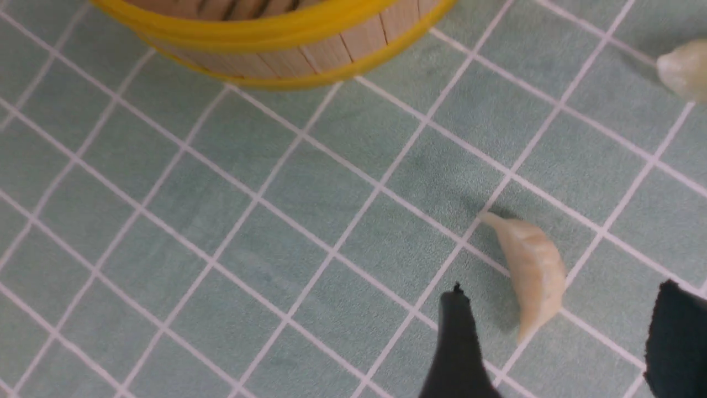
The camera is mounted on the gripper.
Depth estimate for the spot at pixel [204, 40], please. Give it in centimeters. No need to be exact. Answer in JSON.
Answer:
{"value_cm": 21}
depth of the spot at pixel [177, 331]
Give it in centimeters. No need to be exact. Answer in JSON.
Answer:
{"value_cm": 26}
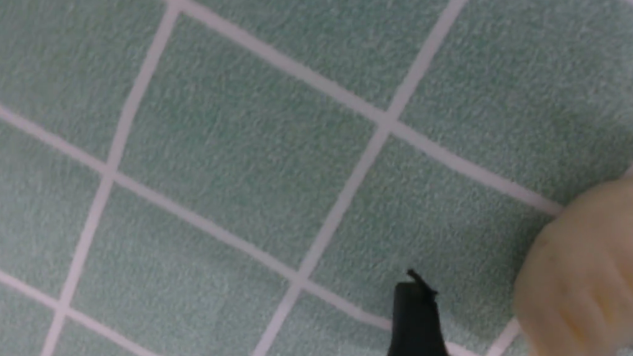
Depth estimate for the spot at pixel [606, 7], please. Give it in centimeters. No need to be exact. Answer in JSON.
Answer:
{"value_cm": 10}
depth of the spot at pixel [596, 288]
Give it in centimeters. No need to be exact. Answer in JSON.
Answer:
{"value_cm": 10}
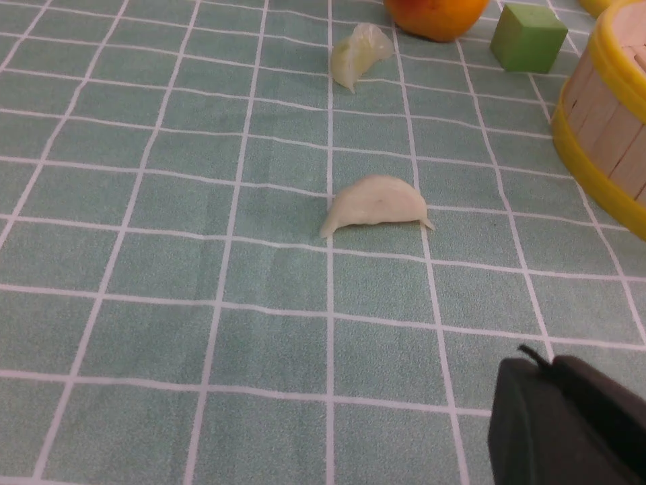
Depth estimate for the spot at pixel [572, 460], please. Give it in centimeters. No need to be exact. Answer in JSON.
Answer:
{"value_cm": 9}
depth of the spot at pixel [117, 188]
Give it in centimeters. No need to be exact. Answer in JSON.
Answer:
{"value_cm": 29}
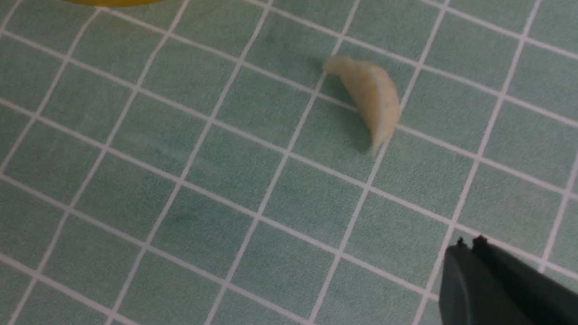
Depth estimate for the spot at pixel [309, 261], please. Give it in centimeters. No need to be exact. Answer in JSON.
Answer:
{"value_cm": 24}
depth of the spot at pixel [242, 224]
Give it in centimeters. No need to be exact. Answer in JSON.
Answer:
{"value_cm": 24}
